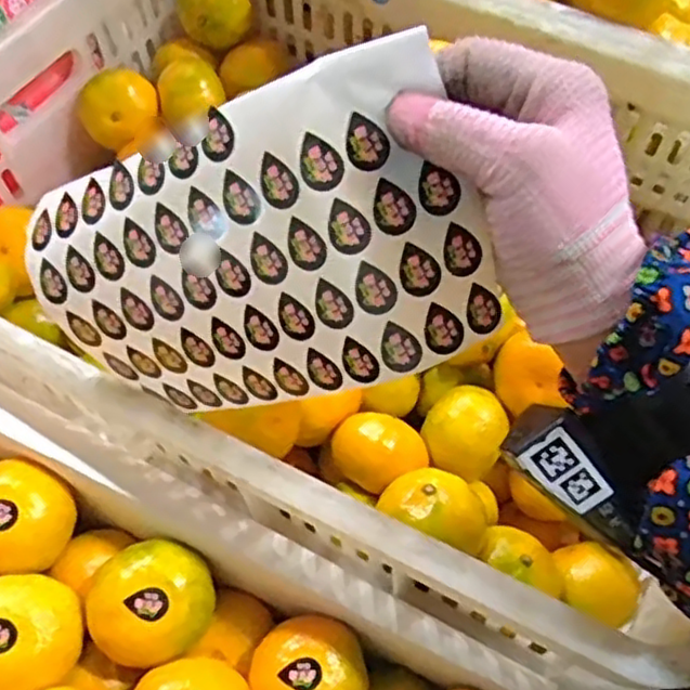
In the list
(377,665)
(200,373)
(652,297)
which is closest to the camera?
(652,297)

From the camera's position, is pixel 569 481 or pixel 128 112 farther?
pixel 128 112

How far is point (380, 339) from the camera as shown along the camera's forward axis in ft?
1.043

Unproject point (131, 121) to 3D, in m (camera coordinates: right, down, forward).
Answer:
(-0.175, -0.183, 0.622)

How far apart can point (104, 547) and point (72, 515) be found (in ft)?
0.098

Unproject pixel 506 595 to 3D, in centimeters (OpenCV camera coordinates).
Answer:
(7.5, 11.6, 33.9)

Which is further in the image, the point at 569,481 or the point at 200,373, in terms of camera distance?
the point at 200,373

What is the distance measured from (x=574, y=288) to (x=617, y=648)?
0.170 meters

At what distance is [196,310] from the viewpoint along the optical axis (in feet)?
1.139

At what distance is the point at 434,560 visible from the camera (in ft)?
1.144

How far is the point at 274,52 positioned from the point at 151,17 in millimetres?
111

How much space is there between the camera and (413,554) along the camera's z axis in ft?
1.155

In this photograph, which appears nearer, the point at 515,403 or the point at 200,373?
the point at 200,373

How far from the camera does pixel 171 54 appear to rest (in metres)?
0.674

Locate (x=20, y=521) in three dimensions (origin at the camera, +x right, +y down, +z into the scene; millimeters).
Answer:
(-184, 100, 425)

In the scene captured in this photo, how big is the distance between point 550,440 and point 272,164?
0.158m

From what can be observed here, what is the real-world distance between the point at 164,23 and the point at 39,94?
139mm

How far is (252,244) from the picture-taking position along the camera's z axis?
32.0 cm

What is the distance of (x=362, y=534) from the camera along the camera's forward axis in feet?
1.174

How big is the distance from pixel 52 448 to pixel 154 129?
1.040ft

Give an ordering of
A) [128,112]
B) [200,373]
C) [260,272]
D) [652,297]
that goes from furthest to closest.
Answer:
[128,112], [200,373], [260,272], [652,297]

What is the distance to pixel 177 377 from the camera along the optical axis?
38.2 centimetres

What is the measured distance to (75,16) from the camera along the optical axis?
1.948 feet
